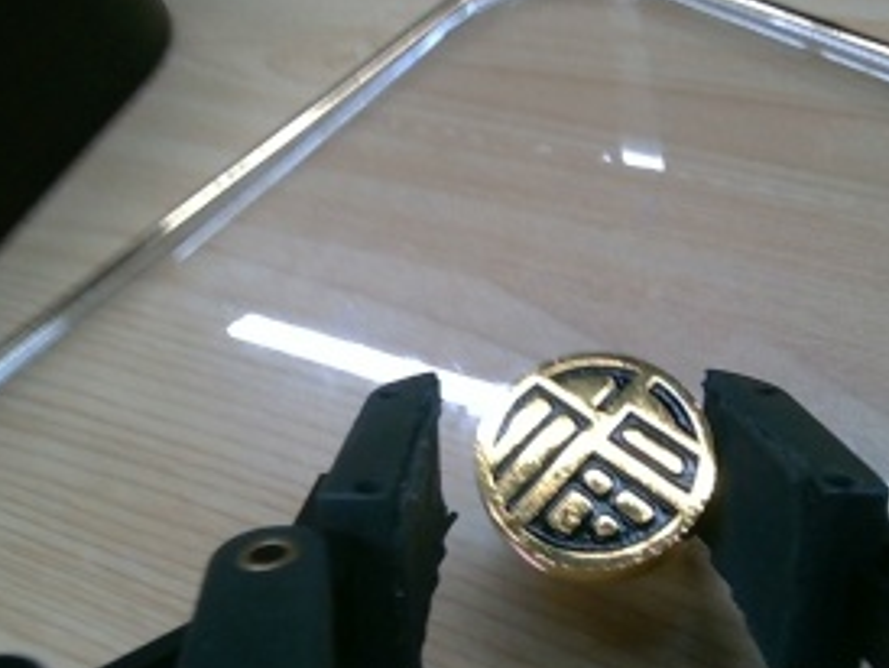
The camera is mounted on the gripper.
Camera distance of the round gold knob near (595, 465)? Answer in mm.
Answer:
Looks like 84 millimetres.
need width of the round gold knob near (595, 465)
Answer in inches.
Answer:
I'd put it at 1.1 inches.
